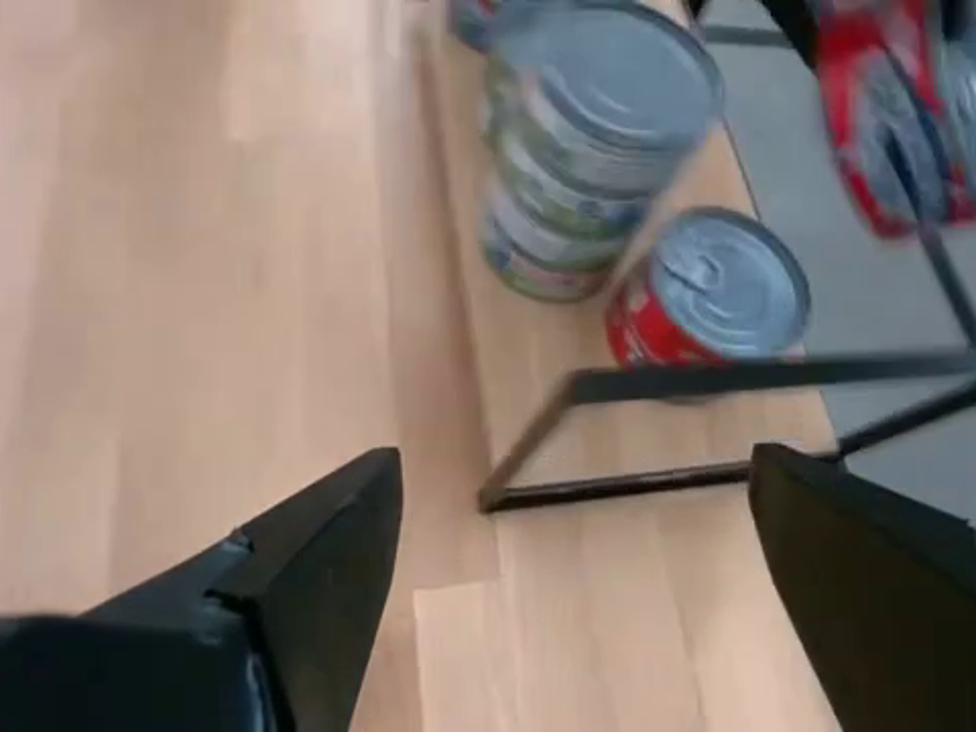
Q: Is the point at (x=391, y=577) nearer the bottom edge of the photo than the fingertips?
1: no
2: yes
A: 2
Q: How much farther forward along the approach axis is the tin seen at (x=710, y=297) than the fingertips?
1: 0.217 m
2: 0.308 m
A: 1
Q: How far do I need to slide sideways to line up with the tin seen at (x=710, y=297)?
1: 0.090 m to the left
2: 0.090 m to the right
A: 2
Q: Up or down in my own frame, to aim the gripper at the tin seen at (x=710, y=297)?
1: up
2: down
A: 2
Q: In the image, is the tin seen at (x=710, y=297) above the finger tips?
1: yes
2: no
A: 1
